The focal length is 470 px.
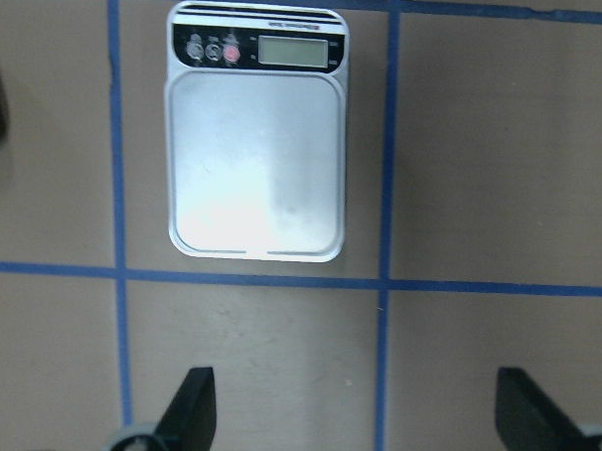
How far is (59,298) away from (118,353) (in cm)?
7.5

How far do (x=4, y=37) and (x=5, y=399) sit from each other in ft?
1.093

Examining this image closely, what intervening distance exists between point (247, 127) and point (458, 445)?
1.211ft

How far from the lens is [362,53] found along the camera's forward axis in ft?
1.318

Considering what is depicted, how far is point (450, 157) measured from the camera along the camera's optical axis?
1.364 feet

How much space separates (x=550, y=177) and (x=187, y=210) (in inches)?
12.80

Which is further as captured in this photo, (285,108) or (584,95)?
(584,95)

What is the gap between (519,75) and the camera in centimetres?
40.5

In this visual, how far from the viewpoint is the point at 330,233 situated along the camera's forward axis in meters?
0.391

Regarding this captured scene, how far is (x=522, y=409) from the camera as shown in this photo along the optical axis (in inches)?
4.62

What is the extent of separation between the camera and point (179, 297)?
435 millimetres

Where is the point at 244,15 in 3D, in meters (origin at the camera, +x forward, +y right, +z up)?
(0.378, -0.045, 0.170)

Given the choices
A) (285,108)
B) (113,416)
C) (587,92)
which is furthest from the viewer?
(113,416)

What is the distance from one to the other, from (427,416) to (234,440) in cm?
19.1

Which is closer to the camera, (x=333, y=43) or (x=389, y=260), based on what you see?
(x=333, y=43)

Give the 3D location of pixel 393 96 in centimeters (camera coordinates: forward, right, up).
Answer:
(40.8, 8.2, 11.3)

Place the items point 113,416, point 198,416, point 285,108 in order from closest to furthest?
point 198,416
point 285,108
point 113,416

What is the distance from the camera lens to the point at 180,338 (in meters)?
0.442

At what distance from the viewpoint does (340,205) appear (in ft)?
1.268

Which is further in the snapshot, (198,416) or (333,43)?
(333,43)

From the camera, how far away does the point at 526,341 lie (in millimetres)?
442

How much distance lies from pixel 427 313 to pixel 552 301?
0.120 metres

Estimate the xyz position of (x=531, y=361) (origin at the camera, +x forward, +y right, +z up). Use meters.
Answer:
(0.445, 0.225, -0.132)
